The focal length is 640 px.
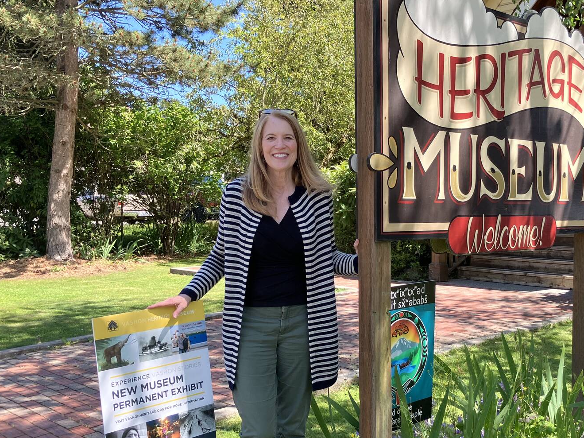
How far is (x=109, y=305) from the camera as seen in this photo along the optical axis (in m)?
9.66

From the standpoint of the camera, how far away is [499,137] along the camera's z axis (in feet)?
9.57

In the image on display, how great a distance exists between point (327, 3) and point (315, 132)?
4.52 metres

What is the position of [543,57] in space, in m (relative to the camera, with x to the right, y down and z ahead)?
(1.27, -0.81, 3.18)

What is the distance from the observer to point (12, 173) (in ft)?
52.7

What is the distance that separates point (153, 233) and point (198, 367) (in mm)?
15394

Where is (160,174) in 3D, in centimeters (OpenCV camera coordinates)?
(-331, -110, 1672)

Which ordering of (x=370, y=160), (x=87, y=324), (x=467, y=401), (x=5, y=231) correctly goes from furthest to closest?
(x=5, y=231) → (x=87, y=324) → (x=467, y=401) → (x=370, y=160)

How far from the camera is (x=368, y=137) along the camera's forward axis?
95.4 inches

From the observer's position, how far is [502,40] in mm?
2928

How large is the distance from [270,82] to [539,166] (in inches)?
645

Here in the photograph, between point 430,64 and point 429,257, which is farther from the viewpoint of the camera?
point 429,257

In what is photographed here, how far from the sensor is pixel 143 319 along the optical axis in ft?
8.89

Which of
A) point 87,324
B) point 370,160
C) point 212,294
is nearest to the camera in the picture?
point 370,160

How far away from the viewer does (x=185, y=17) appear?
14428 mm

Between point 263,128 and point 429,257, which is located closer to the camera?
point 263,128

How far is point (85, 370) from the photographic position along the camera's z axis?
20.0 feet

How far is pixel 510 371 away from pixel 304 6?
17365 millimetres

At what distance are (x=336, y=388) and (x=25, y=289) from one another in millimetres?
8551

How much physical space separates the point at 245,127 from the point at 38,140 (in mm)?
5516

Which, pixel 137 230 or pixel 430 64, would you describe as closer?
pixel 430 64

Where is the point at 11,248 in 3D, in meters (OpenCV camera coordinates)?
(-6.60, 0.73, 15.82)

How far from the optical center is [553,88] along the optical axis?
3245mm
